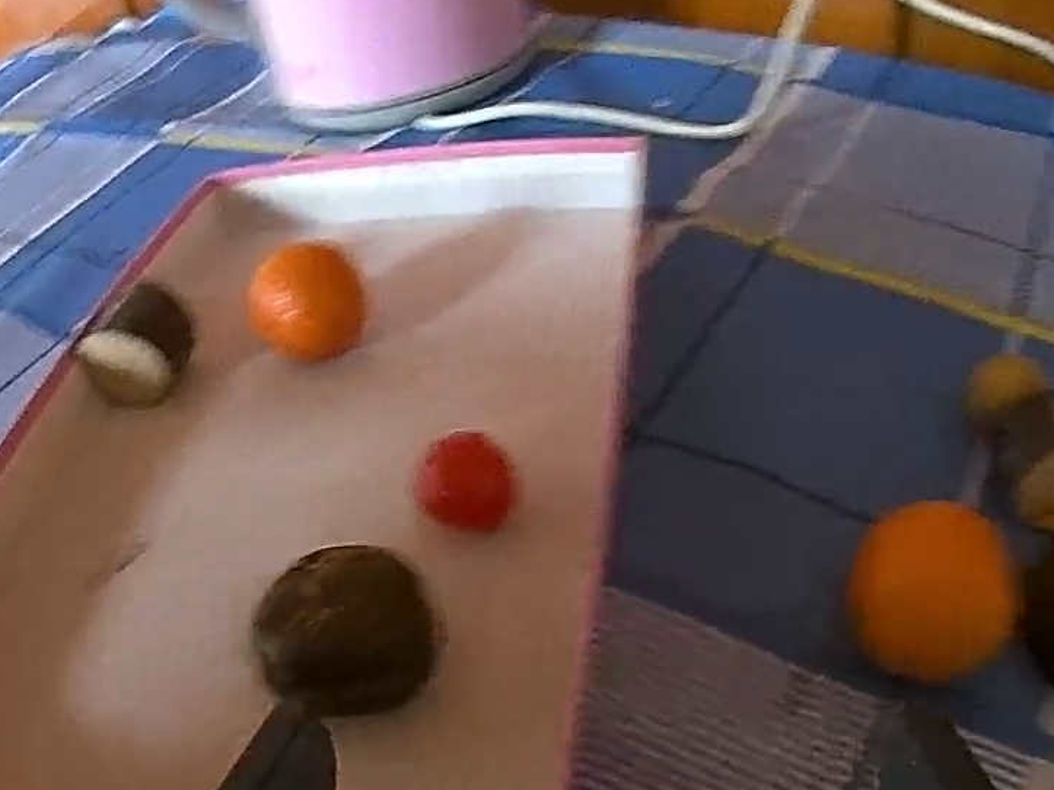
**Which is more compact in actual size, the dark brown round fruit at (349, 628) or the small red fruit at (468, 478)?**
The small red fruit.

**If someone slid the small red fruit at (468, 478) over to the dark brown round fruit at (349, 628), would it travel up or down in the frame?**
Down.

